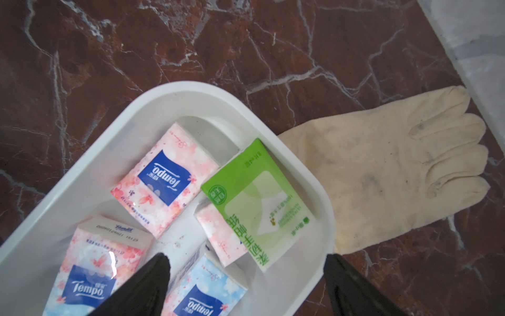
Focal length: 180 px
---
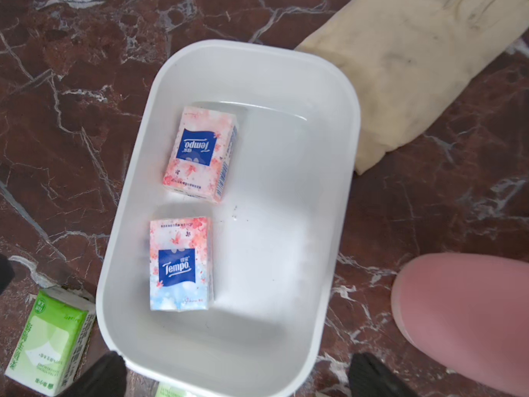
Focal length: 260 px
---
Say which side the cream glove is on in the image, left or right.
Right
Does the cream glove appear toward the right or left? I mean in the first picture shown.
Right
